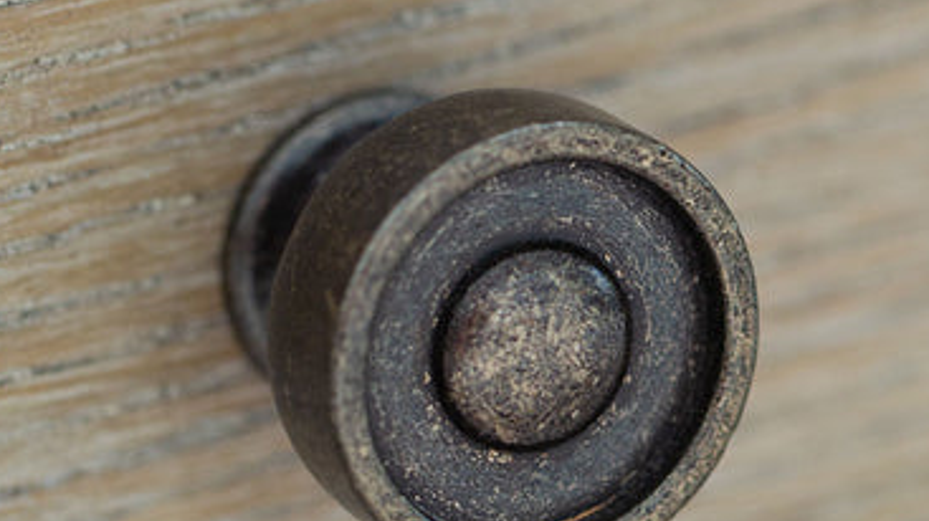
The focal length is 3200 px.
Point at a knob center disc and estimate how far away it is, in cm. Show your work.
Position in the image: (535, 350)
Edge pixels: (479, 441), (586, 259)
Size in pixels = √((586 − 479)² + (441 − 259)²) = 211 px
Physical size ≈ 1.4 cm
Distance = focal length × physical size ÷ size in pixels = 3200 × 1.4 ÷ 211 = 21.2 cm
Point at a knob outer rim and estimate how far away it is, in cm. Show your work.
Position in the image: (380, 239)
Edge pixels: (284, 426), (694, 168)
Size in pixels = √((694 − 284)² + (426 − 168)²) = 484 px
Physical size ≈ 3.2 cm
Distance = focal length × physical size ÷ size in pixels = 3200 × 3.2 ÷ 484 = 21.2 cm
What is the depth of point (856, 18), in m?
0.25
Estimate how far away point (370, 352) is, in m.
0.21
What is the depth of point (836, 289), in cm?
25.7
